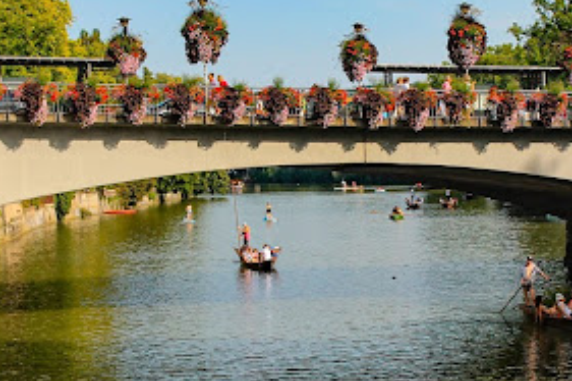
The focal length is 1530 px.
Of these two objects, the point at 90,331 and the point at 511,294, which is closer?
the point at 90,331

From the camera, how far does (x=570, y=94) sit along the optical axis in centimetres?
5879

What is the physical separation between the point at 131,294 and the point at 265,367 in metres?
22.7

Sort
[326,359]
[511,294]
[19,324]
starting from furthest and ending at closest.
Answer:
[511,294] > [19,324] > [326,359]

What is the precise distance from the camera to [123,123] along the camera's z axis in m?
52.6

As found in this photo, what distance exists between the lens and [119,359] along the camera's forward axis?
153 feet

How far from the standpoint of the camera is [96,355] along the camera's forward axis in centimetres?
4752

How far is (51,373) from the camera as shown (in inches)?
1734

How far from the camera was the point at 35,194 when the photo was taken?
52889 millimetres

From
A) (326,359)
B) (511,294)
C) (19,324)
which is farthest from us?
(511,294)

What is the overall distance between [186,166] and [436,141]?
32.3 feet

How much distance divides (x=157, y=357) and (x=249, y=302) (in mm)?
15789

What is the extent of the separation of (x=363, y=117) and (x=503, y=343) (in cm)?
1070

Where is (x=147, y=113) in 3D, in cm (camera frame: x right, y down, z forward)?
(-482, -269, 5379)

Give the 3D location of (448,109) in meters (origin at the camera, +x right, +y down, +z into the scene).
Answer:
(6.07, -3.04, 56.87)

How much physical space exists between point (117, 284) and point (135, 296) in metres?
5.88

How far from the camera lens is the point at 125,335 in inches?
2063

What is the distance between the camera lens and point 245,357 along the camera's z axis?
4667 cm

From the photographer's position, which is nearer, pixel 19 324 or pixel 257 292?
pixel 19 324

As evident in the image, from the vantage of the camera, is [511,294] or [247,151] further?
[511,294]

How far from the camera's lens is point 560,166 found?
59723 millimetres

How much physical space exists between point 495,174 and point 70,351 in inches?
772

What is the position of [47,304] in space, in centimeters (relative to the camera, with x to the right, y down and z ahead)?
(-956, 459, 6181)
